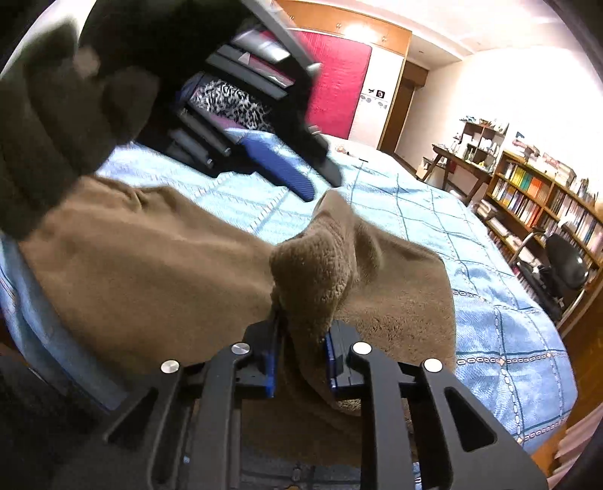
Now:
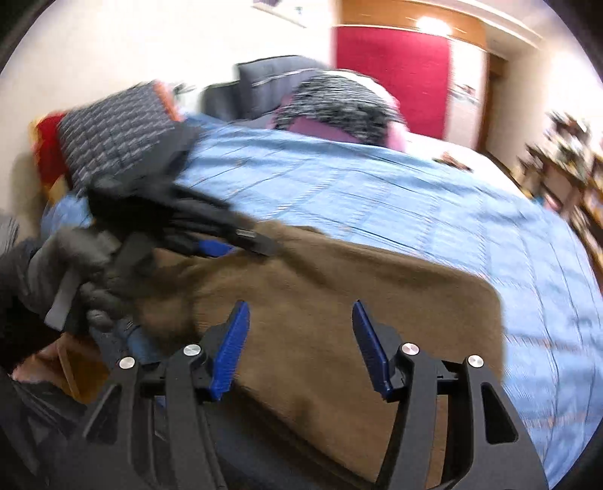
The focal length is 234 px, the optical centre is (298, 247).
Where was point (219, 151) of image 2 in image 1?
hidden
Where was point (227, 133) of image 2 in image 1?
hidden
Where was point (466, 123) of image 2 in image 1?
[373, 125]
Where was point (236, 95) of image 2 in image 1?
hidden
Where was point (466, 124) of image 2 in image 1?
[373, 126]
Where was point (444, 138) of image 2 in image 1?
[349, 137]
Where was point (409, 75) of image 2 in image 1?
[322, 77]
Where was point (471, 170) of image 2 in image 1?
[365, 161]
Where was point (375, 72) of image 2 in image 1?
hidden
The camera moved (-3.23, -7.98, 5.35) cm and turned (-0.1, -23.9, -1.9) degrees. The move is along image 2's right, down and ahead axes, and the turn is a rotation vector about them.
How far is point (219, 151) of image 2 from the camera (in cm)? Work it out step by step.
In image 1: hidden, so can't triangulate
Estimated depth ≈ 73.2 cm
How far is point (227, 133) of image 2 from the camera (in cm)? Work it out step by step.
In image 1: hidden, so can't triangulate
Estimated depth ≈ 86.5 cm
